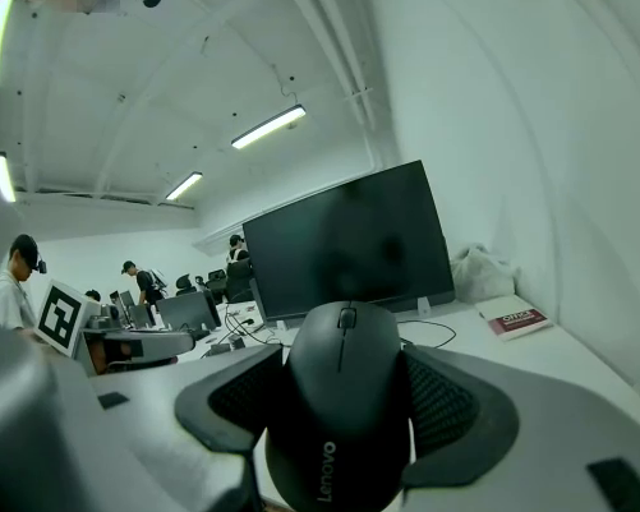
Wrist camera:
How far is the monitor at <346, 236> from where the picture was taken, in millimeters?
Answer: 522 millimeters
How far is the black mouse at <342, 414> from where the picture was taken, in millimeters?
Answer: 75 millimeters
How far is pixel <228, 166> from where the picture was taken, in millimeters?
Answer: 3568 millimeters
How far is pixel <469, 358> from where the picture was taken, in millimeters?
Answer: 68 millimeters
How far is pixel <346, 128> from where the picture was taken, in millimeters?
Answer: 2855 millimeters
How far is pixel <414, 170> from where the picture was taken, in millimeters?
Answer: 433 millimeters
